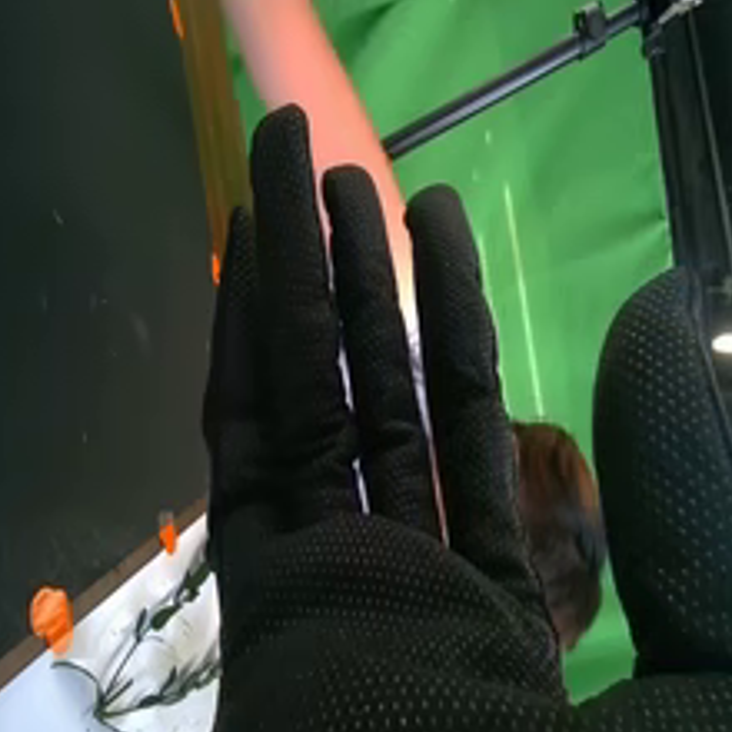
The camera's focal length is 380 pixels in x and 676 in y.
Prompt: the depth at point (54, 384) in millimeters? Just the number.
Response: 208

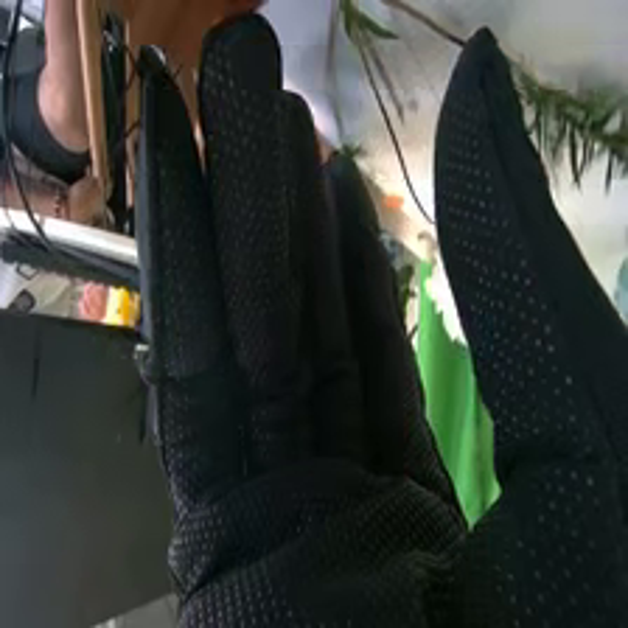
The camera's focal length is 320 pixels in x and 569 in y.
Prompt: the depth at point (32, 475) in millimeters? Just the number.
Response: 624

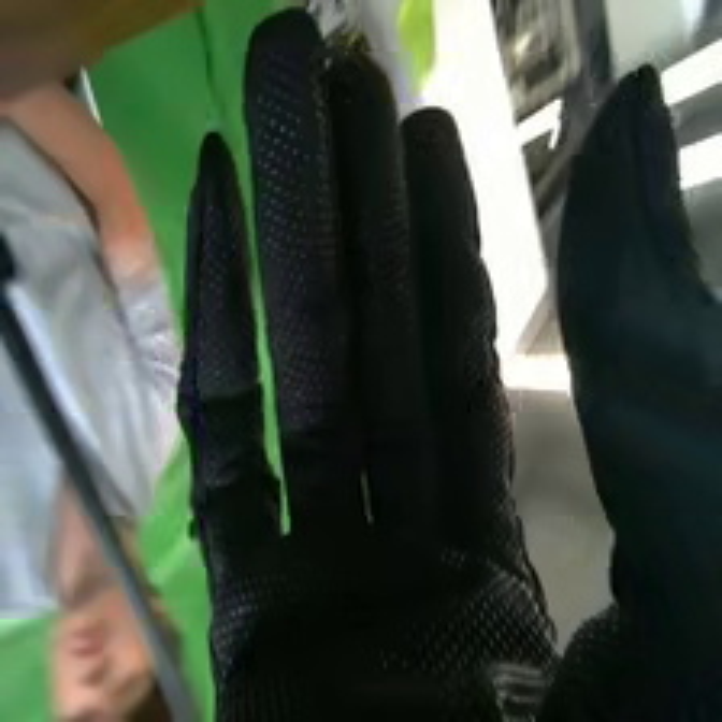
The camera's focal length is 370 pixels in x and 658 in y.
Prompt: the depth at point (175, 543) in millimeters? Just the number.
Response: 1123

